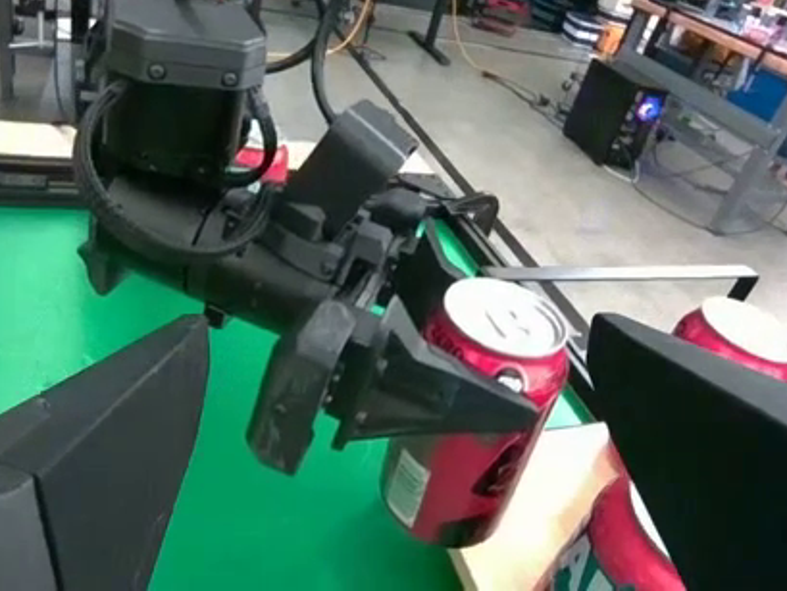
**Question:** how far till the fingertips are even with the red can seen at [616, 559]
[a] 7.4 cm [b] 4.6 cm [c] 12.1 cm [d] 19.6 cm
**Answer:** a

**Question:** How far across, left or right, is the red can seen at [616, 559] from the jaws?
[a] left: 8.4 cm [b] right: 8.4 cm
**Answer:** b

**Question:** Am I supposed to move up or down in my camera frame to point at the red can seen at [616, 559]?
[a] up [b] down
**Answer:** b

